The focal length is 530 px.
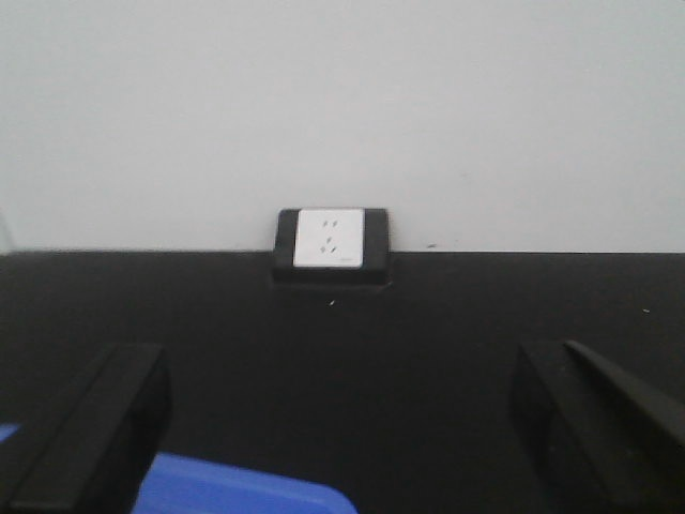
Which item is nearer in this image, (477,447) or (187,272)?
(477,447)

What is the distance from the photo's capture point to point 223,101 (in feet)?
2.242

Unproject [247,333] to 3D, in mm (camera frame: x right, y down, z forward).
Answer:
(-107, 107, 601)

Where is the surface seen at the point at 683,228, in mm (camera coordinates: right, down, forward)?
(444, -14, 693)

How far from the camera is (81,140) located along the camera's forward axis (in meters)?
0.733

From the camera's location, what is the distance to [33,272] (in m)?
0.756

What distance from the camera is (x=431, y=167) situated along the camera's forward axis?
0.693 metres

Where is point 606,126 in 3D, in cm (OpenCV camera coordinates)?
(32.0, -13.6, 64.4)

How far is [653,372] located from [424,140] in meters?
0.360

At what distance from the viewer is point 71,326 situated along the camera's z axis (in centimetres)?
63.3

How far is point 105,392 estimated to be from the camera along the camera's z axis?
0.095m

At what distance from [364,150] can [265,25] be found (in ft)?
0.633

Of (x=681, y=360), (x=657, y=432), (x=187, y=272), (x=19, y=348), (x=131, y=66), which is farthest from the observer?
(x=187, y=272)

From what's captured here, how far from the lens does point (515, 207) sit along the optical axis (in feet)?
2.315

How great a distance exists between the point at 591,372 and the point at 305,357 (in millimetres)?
478

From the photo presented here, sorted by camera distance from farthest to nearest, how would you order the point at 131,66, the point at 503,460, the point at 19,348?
the point at 131,66, the point at 19,348, the point at 503,460

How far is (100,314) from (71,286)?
97 millimetres

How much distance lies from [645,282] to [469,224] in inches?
8.73

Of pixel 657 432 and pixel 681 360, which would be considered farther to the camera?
pixel 681 360

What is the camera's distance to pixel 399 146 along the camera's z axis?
68.4 cm

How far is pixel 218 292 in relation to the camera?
0.679 meters

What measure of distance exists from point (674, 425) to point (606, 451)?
10 mm

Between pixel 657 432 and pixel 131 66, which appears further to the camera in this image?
pixel 131 66
